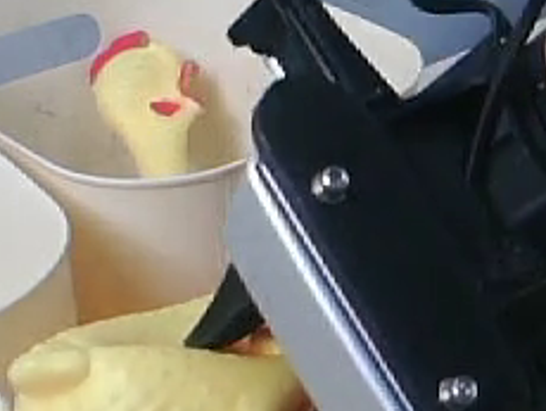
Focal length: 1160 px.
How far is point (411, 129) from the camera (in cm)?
24.8
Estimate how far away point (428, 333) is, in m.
0.221
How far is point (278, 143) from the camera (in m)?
0.224
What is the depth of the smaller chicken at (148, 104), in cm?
62.2
